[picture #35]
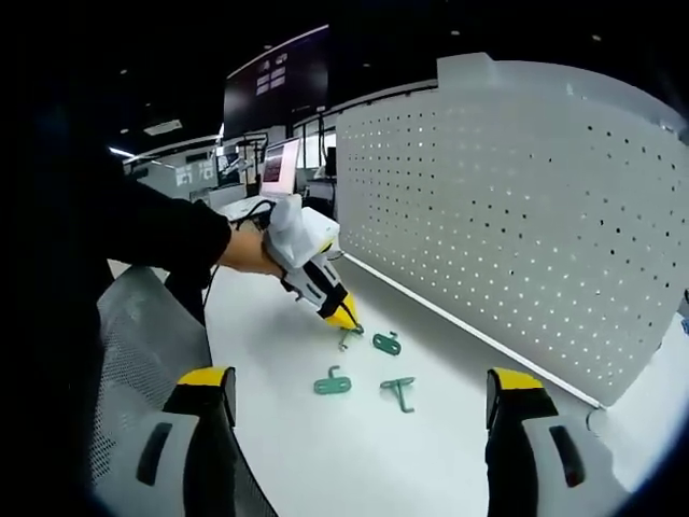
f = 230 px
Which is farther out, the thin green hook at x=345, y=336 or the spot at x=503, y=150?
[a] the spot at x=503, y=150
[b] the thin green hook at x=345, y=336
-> [b] the thin green hook at x=345, y=336
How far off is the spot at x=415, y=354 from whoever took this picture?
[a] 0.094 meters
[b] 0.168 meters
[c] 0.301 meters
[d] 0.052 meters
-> [c] 0.301 meters
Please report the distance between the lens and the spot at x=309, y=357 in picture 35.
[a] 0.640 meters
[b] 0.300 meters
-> [b] 0.300 meters
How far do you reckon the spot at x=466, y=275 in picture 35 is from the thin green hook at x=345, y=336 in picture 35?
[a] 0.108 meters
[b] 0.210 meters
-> [b] 0.210 meters
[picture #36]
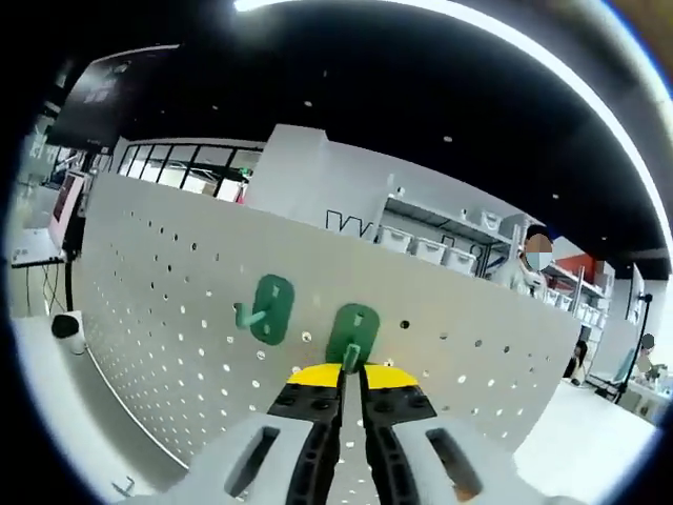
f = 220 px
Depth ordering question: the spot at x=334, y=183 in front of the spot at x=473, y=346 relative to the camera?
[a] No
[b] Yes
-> [a] No
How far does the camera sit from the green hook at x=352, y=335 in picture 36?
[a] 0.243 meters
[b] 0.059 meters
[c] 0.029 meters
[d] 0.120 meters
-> [d] 0.120 meters
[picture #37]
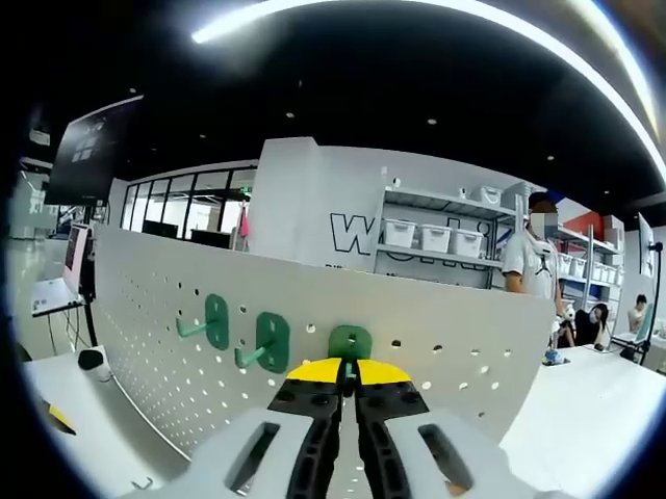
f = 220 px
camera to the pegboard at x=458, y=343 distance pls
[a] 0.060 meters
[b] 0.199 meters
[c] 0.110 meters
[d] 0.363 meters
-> [c] 0.110 meters
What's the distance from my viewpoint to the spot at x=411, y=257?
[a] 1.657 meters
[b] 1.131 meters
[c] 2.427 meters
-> [c] 2.427 meters
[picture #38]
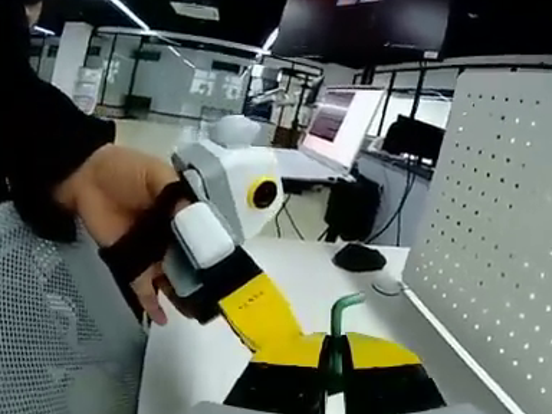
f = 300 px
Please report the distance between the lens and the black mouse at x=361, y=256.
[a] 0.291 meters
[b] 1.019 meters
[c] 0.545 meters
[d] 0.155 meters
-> [c] 0.545 meters
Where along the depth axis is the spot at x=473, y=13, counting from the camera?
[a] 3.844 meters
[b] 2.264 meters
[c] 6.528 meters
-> [b] 2.264 meters
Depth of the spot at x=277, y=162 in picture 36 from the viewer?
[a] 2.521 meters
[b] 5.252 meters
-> [a] 2.521 meters
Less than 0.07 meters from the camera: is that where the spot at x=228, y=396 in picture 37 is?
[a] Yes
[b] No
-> [b] No
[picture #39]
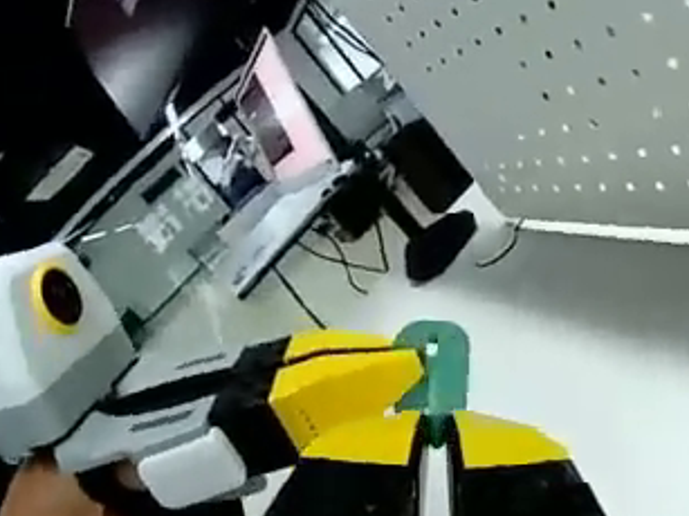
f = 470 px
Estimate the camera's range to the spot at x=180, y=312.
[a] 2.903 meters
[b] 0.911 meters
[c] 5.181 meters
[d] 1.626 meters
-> [c] 5.181 meters
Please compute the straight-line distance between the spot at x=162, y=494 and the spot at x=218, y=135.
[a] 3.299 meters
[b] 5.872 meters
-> [b] 5.872 meters
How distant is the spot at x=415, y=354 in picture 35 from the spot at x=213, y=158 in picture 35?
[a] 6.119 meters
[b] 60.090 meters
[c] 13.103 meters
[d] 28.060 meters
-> [a] 6.119 meters
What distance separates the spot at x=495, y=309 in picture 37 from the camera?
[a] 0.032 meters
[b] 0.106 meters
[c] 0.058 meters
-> [b] 0.106 meters
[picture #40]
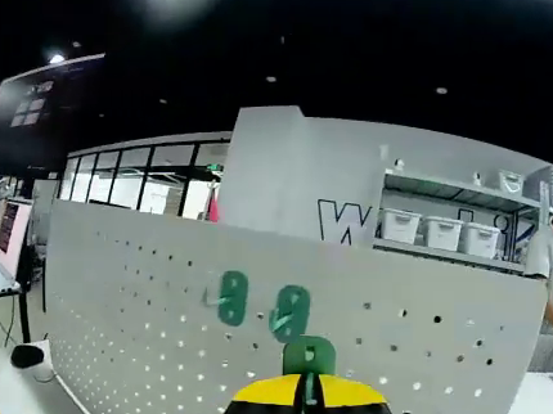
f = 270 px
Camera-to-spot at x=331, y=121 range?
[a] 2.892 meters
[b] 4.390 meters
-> [a] 2.892 meters
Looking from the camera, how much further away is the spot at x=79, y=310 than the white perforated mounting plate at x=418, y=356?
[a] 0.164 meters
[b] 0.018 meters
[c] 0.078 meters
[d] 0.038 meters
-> [a] 0.164 meters
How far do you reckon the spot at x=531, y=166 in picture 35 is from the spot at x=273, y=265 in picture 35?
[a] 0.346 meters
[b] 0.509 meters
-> [a] 0.346 meters
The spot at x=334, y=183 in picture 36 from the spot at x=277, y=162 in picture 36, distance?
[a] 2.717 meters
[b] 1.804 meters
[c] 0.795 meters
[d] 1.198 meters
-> [c] 0.795 meters
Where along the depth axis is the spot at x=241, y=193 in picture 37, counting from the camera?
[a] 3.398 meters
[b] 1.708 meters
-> [a] 3.398 meters
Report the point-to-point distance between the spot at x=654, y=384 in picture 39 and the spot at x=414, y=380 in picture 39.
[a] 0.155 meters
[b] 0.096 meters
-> [a] 0.155 meters
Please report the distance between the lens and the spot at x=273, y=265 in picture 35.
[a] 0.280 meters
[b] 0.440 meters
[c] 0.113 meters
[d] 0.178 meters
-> [a] 0.280 meters
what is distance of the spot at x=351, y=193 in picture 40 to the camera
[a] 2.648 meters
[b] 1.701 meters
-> [a] 2.648 meters
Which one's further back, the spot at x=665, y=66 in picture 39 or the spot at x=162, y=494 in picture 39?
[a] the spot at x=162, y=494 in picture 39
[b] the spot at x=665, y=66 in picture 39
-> [b] the spot at x=665, y=66 in picture 39
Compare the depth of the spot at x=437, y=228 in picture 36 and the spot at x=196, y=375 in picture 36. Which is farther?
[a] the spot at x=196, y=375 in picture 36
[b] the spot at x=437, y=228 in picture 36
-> [b] the spot at x=437, y=228 in picture 36
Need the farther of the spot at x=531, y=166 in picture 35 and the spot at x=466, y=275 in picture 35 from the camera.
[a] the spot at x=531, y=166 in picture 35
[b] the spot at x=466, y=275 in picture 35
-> [b] the spot at x=466, y=275 in picture 35
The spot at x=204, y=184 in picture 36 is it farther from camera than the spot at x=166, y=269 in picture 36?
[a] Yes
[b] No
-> [a] Yes
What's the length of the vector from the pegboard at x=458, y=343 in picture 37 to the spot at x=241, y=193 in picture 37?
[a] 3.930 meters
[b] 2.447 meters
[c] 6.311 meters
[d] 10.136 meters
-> [a] 3.930 meters
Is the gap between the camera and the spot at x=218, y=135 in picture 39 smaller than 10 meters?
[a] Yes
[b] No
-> [a] Yes
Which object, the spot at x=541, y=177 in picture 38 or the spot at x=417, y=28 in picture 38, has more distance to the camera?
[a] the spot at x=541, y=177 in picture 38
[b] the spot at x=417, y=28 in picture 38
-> [b] the spot at x=417, y=28 in picture 38
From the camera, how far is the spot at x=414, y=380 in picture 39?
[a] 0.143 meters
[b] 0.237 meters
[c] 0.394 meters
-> [a] 0.143 meters
